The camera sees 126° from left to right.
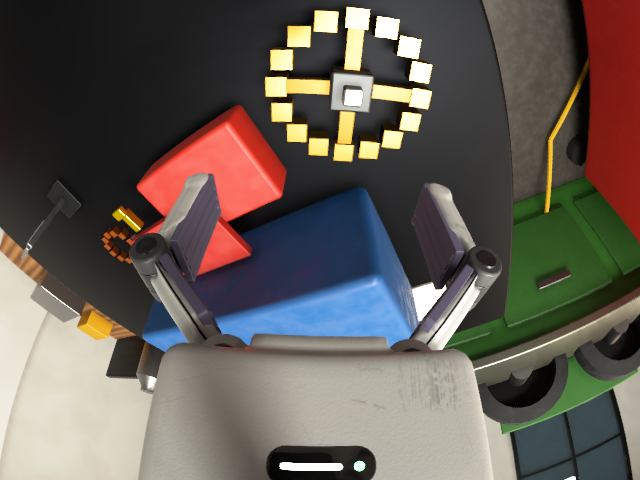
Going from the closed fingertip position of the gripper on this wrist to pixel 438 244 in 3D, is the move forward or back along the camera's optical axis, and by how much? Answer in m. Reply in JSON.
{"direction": "back", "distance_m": 0.024}

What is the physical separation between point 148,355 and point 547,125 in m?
2.220

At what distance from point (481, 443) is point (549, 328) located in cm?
142.4

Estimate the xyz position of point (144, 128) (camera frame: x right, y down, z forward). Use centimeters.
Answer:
(-31.2, -19.9, 42.5)

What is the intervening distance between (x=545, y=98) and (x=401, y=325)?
1416 millimetres

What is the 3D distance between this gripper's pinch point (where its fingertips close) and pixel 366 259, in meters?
0.273

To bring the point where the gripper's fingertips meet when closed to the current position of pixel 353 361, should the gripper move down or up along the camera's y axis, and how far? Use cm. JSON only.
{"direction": "down", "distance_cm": 4.5}

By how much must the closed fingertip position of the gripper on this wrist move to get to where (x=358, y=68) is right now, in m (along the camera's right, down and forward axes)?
(0.051, -0.205, 0.199)

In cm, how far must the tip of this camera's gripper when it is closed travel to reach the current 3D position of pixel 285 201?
42.6

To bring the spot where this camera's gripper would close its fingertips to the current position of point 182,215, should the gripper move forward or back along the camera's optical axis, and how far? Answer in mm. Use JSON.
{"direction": "back", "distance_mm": 33}

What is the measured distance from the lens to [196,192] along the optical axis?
11.2 cm

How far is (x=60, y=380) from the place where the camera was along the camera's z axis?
1.289 metres

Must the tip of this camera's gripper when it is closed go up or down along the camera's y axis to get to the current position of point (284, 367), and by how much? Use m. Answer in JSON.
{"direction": "down", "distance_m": 0.046}

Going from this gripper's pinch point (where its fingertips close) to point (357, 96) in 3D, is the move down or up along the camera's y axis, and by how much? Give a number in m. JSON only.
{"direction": "up", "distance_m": 0.155}

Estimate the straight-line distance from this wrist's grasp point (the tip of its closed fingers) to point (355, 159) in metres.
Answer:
0.375

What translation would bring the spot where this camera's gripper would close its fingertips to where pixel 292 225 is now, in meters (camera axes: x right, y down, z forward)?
(-0.050, -0.006, 0.395)

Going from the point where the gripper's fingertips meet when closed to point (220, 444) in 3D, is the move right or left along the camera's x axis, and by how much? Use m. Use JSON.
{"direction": "left", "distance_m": 0.017}

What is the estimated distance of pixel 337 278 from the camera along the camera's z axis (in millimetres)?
398

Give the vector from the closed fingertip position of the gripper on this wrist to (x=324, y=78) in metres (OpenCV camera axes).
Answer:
(0.007, -0.200, 0.221)

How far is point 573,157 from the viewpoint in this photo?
45.99 inches
